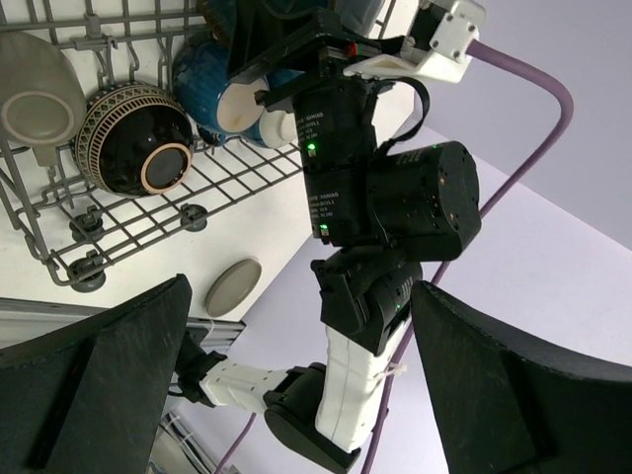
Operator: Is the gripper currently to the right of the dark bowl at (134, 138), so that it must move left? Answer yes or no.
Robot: yes
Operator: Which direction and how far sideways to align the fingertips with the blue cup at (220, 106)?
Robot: About 8.4cm to the left, I think.
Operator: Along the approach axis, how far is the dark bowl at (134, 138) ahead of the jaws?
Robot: Around 19.0cm forward.
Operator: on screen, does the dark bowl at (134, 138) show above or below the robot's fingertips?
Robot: In the photo, the dark bowl at (134, 138) is above the robot's fingertips.
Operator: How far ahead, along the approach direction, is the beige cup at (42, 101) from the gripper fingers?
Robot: About 14.4cm.
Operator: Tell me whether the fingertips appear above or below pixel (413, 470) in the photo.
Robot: In the photo, the fingertips are above pixel (413, 470).
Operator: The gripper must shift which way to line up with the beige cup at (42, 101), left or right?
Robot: left
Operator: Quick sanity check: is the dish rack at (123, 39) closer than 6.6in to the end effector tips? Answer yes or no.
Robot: no
